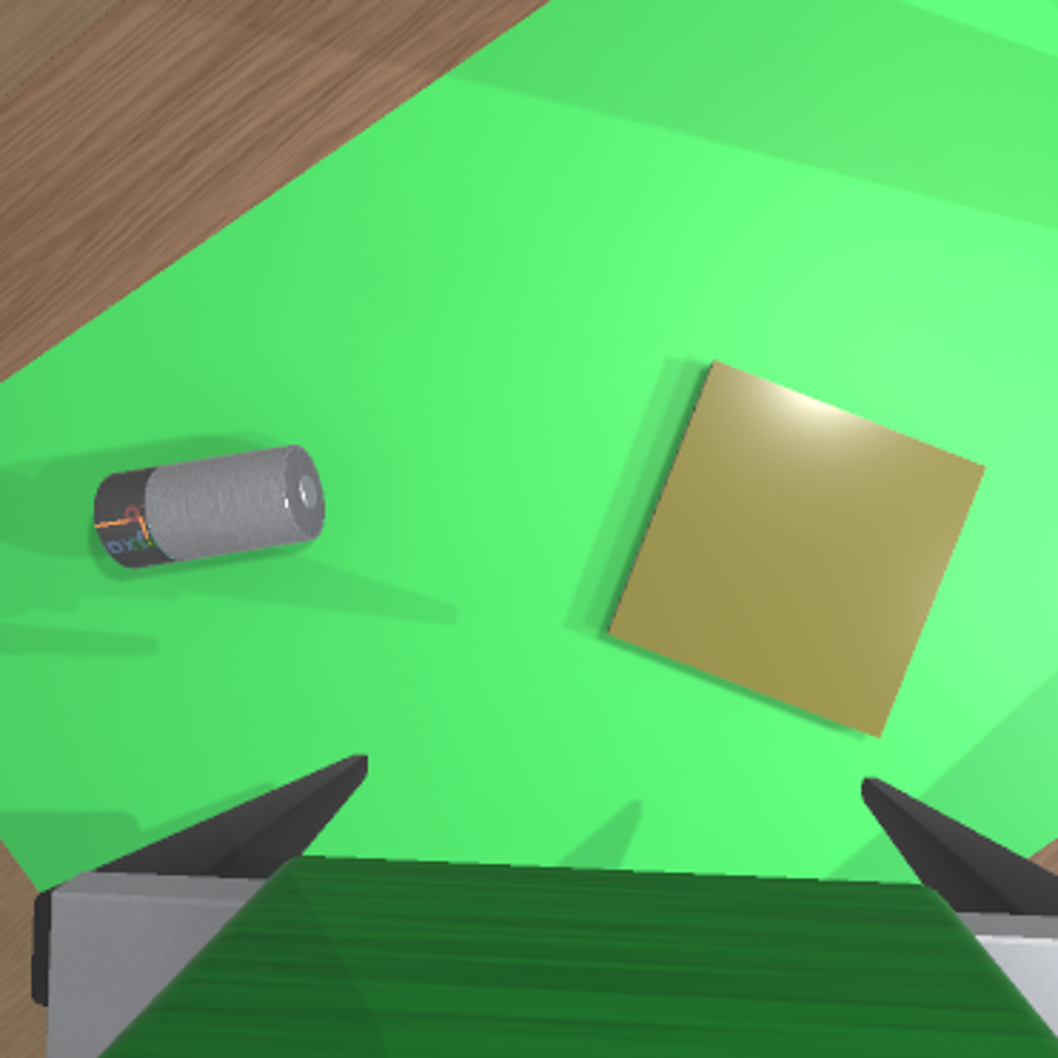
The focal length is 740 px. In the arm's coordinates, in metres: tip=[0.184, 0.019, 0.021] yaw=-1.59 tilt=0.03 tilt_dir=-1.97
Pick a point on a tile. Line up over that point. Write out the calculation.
Tile: at (797, 548)
Where the gripper would land: (609, 666)
Gap right in the picture ≈ 0.064 m
Gap up in the picture ≈ 0.047 m
Picture right, in the arm's axes = (cos(yaw), sin(yaw)) = (cos(-1.59), sin(-1.59)) = (-0.019, -1.000)
Picture up, in the arm's axes = (-sin(yaw), cos(yaw)) = (1.000, -0.019)
Move = gap right · picture right + gap up · picture up = 0.064 · (-0.019, -1.000) + 0.047 · (1.000, -0.019) = (0.046, -0.065) m
Goal = tip + move = (0.184, 0.019) + (0.046, -0.065) = (0.230, -0.046) m
Length of the move = √(0.046² + (-0.065)²) = 0.080 m
Already lined up (within 0.02 m)? 0.080 ≥ 0.02, so no
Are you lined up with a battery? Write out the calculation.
Battery: at (209, 506)
Where the gripper would land: (609, 666)
Gap right in the picture ≈ -0.130 m
Gap up in the picture ≈ 0.054 m
Picture right, in the arm's axes = (cos(yaw), sin(yaw)) = (cos(-1.59), sin(-1.59)) = (-0.019, -1.000)
Picture up, in the arm's axes = (-sin(yaw), cos(yaw)) = (1.000, -0.019)
Move = gap right · picture right + gap up · picture up = -0.130 · (-0.019, -1.000) + 0.054 · (1.000, -0.019) = (0.056, 0.129) m
Goal = tip + move = (0.184, 0.019) + (0.056, 0.129) = (0.240, 0.148) m
Length of the move = √(0.056² + 0.129²) = 0.141 m
Lined up (within 0.02 m)? 0.141 ≥ 0.02, so no
